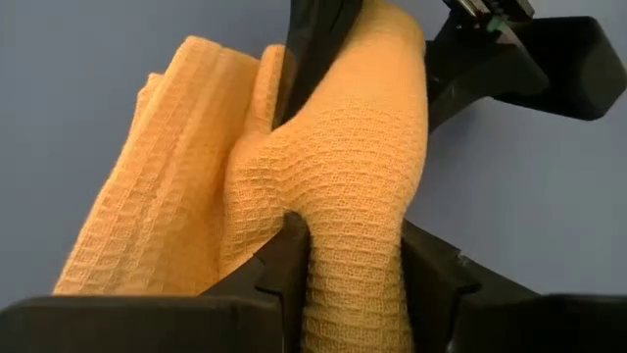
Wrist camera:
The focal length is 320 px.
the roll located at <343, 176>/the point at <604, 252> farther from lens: point at <604, 252>
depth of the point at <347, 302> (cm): 8
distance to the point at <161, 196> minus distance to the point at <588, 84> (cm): -5
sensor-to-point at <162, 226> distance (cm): 9
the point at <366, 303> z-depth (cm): 8
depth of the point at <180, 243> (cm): 9
